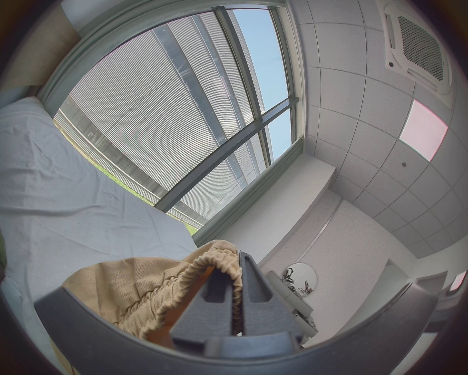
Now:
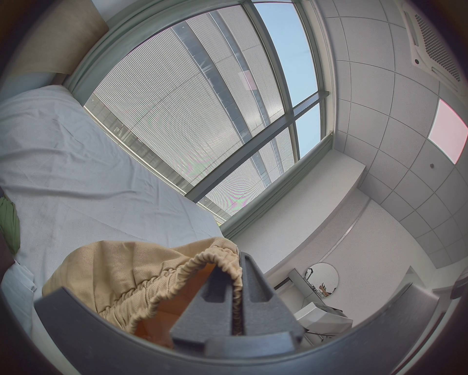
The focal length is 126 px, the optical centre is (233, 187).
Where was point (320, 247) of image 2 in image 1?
[296, 248]
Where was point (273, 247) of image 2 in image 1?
[248, 252]
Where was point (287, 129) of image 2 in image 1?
[256, 135]
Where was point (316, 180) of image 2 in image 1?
[287, 183]
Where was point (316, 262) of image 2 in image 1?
[293, 263]
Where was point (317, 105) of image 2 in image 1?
[287, 111]
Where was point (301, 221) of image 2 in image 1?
[274, 224]
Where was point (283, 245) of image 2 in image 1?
[257, 249]
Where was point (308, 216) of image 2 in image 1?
[280, 219]
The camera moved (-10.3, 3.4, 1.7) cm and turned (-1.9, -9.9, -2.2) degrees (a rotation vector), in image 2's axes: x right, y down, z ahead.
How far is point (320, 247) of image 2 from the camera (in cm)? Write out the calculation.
In image 1: (296, 248)
Lens distortion: too large to triangulate
Estimated depth ≈ 194.5 cm
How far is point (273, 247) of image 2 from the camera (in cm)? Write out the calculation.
In image 1: (248, 252)
Lens distortion: too large to triangulate
Estimated depth ≈ 174.4 cm
